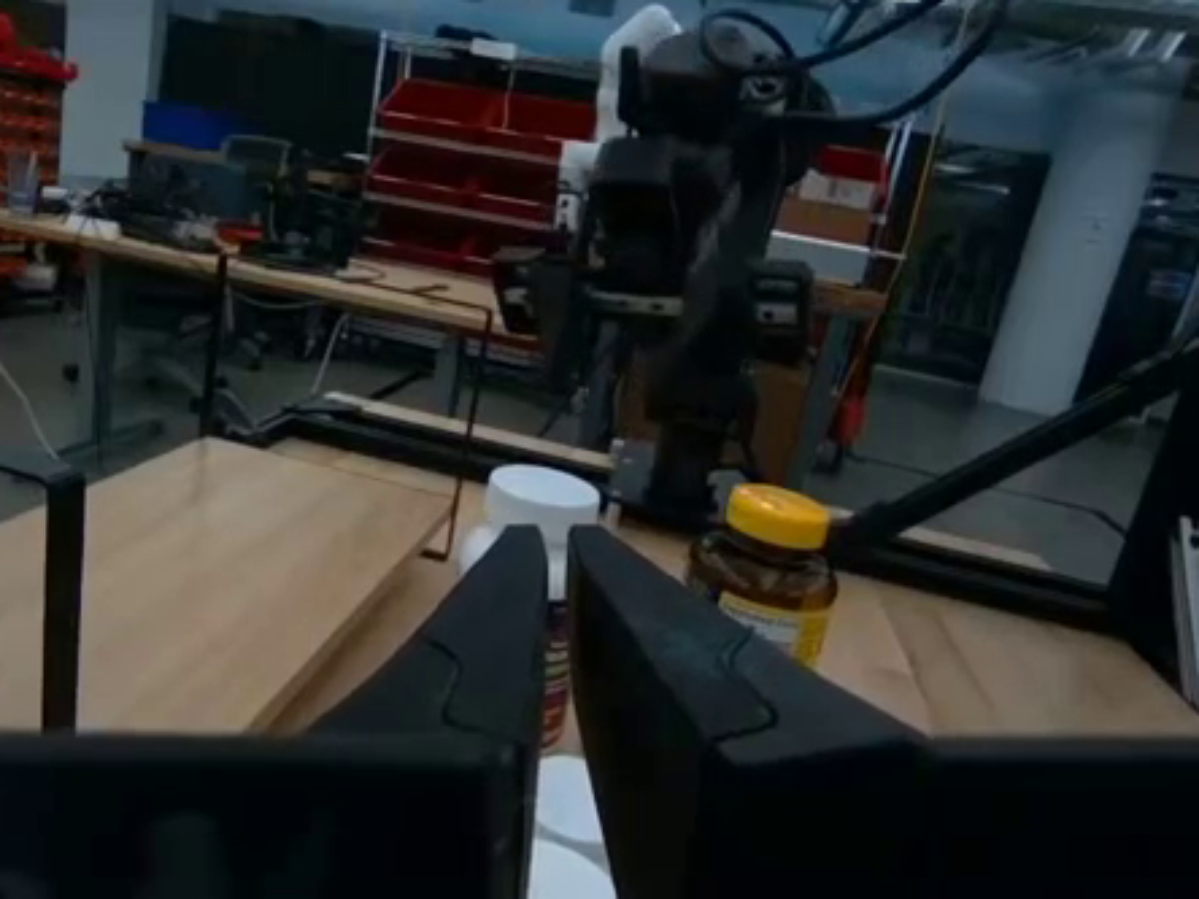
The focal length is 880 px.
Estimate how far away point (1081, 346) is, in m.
4.43
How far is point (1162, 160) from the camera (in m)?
4.29
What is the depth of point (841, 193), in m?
2.76
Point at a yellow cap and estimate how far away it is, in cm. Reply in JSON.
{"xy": [779, 516], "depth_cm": 40.6}
